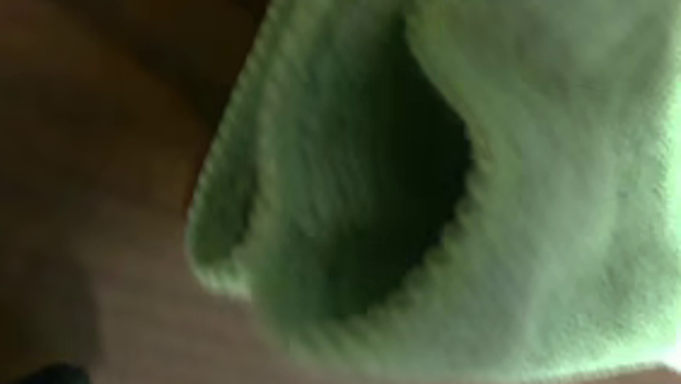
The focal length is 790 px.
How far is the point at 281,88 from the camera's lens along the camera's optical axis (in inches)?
3.36

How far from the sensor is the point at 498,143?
3.24 inches

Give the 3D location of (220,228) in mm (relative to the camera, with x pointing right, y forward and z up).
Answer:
(-15, 104, -4)

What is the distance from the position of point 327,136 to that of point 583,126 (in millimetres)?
35

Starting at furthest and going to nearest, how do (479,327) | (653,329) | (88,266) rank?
1. (653,329)
2. (88,266)
3. (479,327)

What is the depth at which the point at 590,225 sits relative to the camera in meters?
0.11

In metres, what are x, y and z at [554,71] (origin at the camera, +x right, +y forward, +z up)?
(0.026, 0.094, 0.015)

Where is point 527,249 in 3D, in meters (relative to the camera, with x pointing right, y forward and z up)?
(0.022, 0.089, -0.007)

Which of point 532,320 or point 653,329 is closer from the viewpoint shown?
point 532,320

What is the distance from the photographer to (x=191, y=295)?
0.391 feet

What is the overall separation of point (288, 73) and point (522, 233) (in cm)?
3.1

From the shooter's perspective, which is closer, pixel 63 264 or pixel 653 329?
pixel 63 264

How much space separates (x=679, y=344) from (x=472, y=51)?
0.08 metres

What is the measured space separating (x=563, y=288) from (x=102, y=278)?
61mm

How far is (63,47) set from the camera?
98mm

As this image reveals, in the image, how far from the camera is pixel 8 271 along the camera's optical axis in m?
0.10

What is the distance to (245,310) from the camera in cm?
12.6

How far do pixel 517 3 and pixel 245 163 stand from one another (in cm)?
4.1

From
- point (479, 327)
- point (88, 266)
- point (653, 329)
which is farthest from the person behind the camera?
point (653, 329)

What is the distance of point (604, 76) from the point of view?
0.327 feet

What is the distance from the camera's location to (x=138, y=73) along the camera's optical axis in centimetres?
10.4

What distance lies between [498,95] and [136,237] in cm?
5.4

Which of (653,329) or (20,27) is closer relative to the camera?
(20,27)
